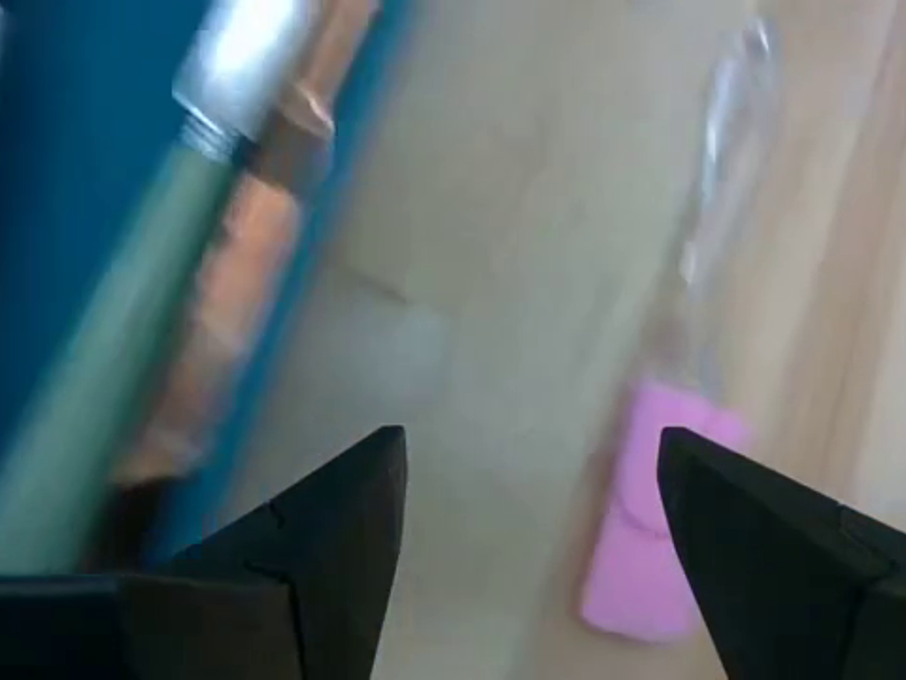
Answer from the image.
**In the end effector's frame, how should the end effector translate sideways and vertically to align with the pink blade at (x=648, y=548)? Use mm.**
35 mm right; 50 mm down

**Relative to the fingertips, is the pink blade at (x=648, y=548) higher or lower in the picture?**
lower

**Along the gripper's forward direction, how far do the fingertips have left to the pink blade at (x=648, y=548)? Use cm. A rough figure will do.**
4 cm

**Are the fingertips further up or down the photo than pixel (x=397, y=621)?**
up

